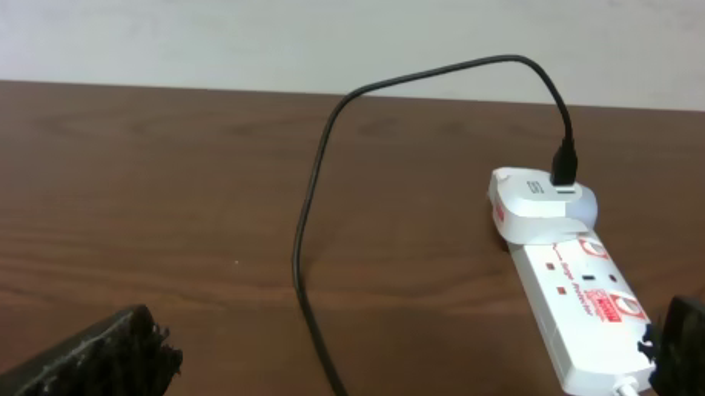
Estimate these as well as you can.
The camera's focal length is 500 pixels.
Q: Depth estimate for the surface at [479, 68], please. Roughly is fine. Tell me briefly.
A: From the viewpoint of this photo, the surface at [479, 68] is 58 centimetres away.
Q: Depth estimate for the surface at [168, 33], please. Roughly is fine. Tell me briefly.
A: From the viewpoint of this photo, the surface at [168, 33] is 57 centimetres away.
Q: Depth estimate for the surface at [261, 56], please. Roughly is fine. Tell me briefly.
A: From the viewpoint of this photo, the surface at [261, 56] is 58 centimetres away.
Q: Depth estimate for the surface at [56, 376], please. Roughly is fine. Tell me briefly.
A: From the viewpoint of this photo, the surface at [56, 376] is 7 centimetres away.
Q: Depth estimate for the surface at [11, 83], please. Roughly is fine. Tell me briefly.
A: From the viewpoint of this photo, the surface at [11, 83] is 60 centimetres away.
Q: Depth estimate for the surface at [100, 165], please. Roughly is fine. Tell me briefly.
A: From the viewpoint of this photo, the surface at [100, 165] is 46 centimetres away.
